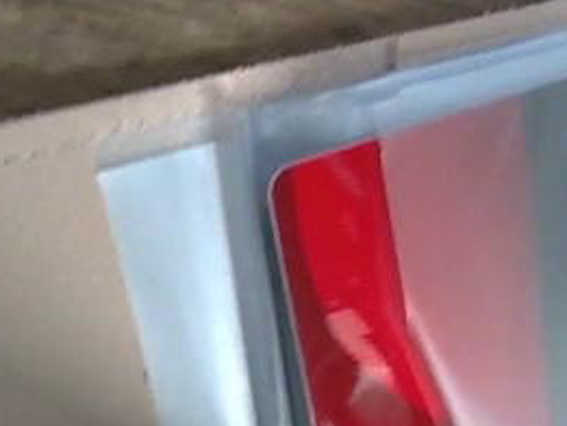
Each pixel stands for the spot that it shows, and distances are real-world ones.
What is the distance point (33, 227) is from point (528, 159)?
0.063 meters

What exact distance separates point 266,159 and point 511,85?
0.036 metres

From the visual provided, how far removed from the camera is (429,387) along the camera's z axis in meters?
0.105

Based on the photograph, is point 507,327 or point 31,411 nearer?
point 31,411

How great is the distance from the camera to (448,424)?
0.353 feet

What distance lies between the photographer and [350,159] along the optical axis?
0.096m

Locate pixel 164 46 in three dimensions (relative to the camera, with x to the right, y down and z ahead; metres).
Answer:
(-0.013, -0.017, 0.092)

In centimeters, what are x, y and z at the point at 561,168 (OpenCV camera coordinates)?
(3.7, -0.6, 11.4)

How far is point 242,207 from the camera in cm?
9.3

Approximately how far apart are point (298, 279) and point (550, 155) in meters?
0.041

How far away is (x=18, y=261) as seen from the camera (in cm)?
8.1

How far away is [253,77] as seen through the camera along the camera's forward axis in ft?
0.321

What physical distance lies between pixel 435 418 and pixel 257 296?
3.0cm

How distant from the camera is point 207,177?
0.299 feet

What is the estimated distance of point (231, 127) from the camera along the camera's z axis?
94mm

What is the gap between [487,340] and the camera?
0.109m

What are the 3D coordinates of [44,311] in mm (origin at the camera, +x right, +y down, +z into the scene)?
(-23, 10, 82)
